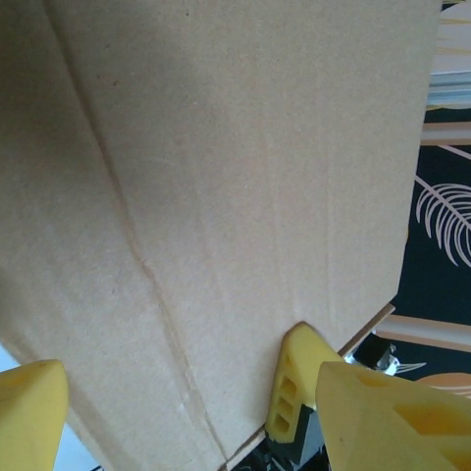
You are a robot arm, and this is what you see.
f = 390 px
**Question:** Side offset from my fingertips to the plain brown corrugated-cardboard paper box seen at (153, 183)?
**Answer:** 0.012 m to the left, more or less.

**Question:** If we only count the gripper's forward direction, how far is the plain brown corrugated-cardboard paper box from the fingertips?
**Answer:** 0.046 m.

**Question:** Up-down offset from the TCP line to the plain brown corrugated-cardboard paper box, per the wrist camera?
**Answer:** Move 0.034 m up.

